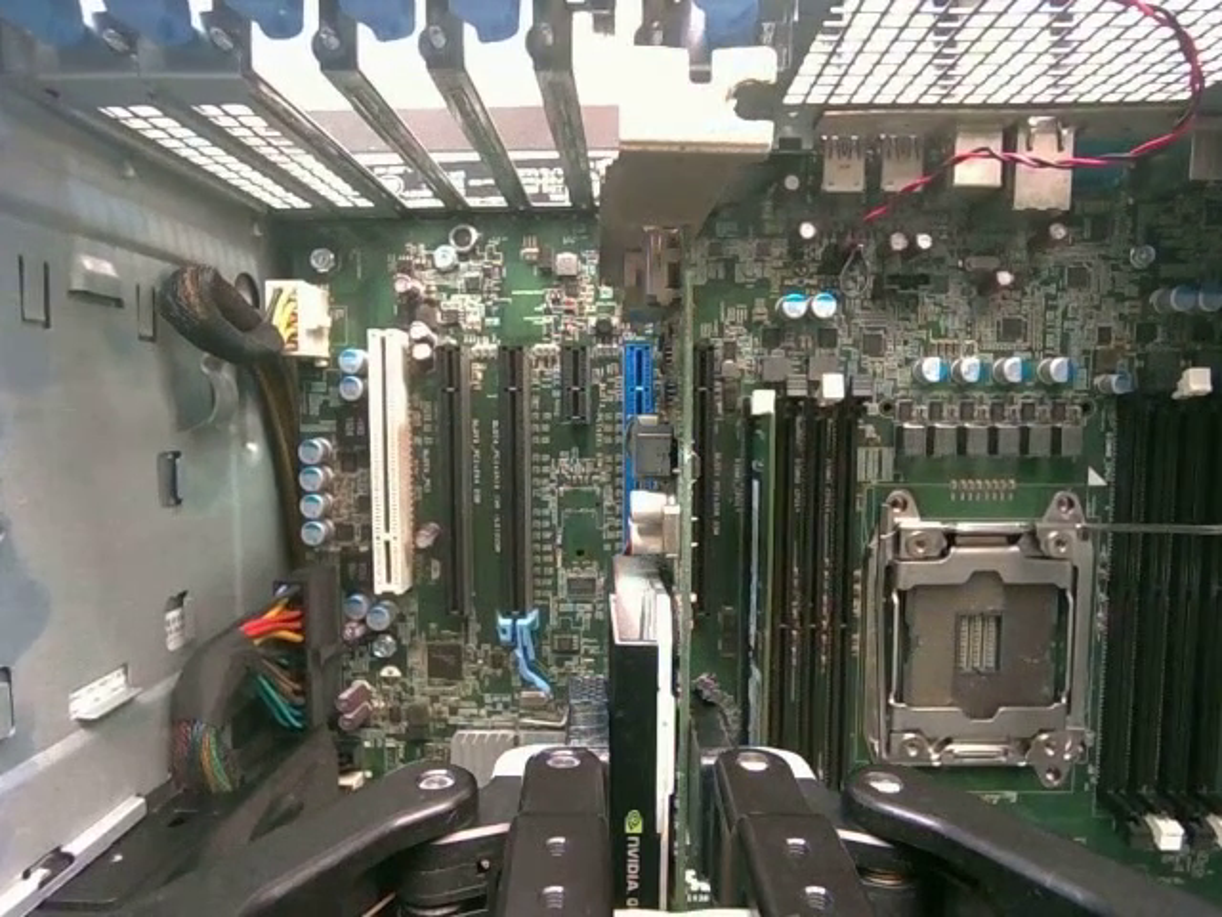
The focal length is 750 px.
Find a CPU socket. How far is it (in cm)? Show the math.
Pixel: (978, 606)
Opposite edges: (977, 764), (980, 521)
Span in pixels = √((980 - 977)² + (764 - 521)²) = 243 px
Physical span ≈ 8.4 cm
Depth = focal length × physical span / span in pixels = 750 × 8.4 / 243 = 25.9 cm
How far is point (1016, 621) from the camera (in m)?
0.252
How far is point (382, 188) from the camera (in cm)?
22.1
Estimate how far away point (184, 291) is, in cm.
19.0
